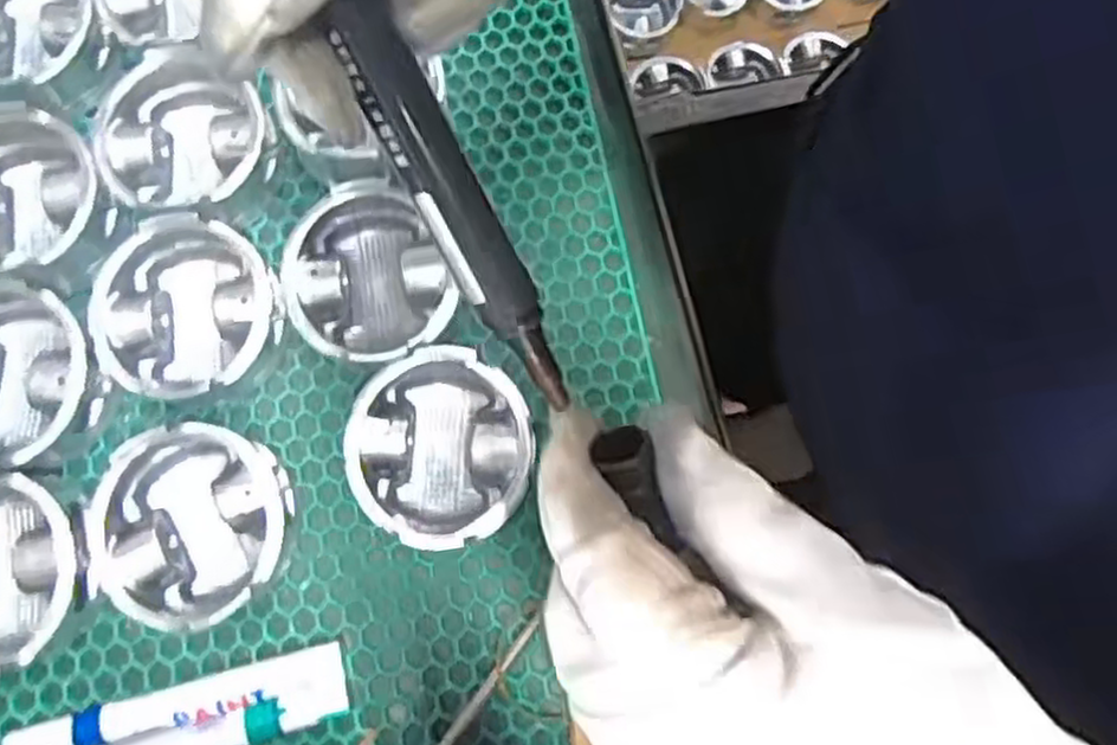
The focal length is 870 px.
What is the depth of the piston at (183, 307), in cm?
39.3
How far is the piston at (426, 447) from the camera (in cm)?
38.3
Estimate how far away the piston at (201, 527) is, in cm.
37.0
